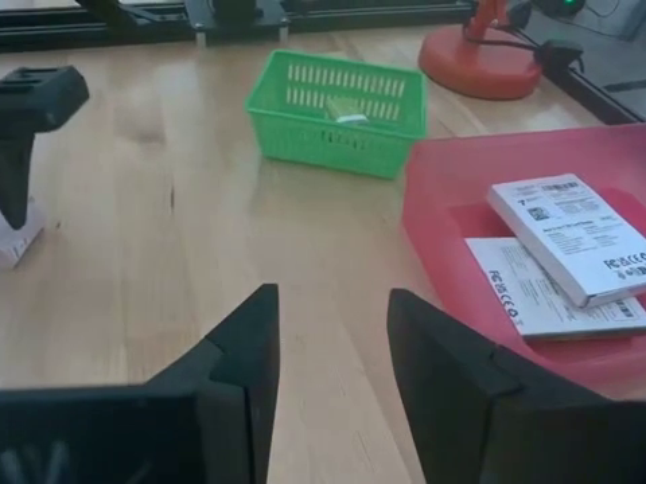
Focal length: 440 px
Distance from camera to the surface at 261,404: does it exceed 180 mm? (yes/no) no
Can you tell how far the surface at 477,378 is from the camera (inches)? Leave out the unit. 2.7
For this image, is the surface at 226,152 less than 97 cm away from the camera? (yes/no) yes
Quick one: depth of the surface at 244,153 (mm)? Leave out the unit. 406
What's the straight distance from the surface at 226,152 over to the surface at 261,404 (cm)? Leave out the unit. 35.5
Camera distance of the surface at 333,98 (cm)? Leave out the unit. 44.5
